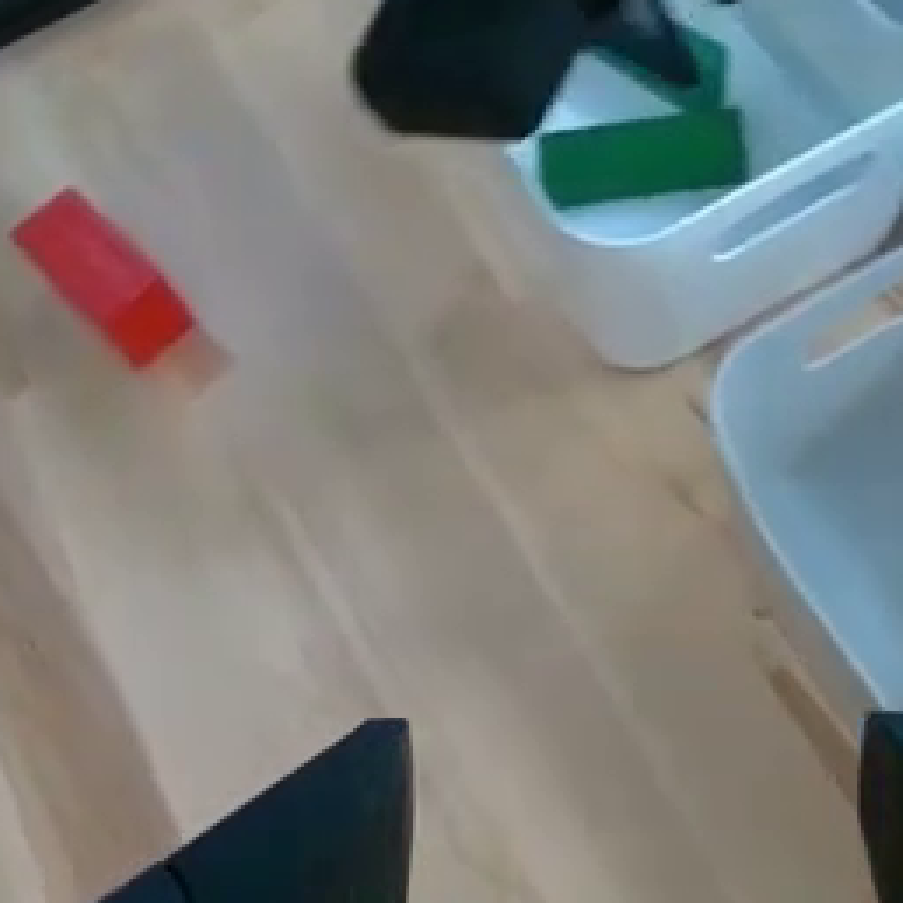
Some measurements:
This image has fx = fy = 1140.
Sweeping your eyes across the image from right to left, which do you reach first, the green bar block at 687,96 or the red block at 96,267? -> the green bar block
Which edge should a side-to-side scan start from, right or left, if the green bar block at 687,96 is meant to come ahead of the red block at 96,267? -> right
Cropping in from just one edge, from which edge, top or bottom, would the red block at 96,267 survive longer than the green bar block at 687,96? -> top
